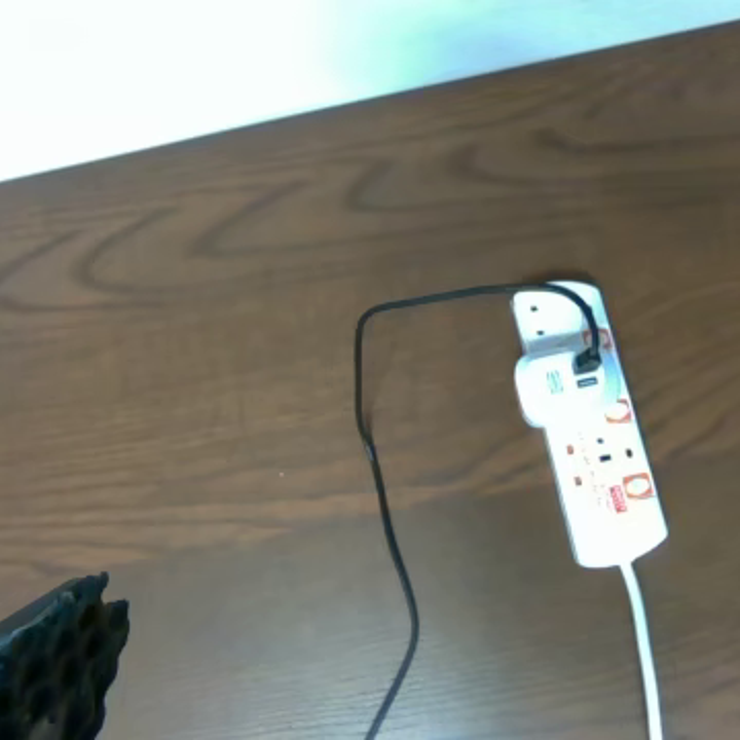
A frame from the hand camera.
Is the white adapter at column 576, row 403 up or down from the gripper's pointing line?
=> down
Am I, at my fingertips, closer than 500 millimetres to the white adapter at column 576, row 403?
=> yes
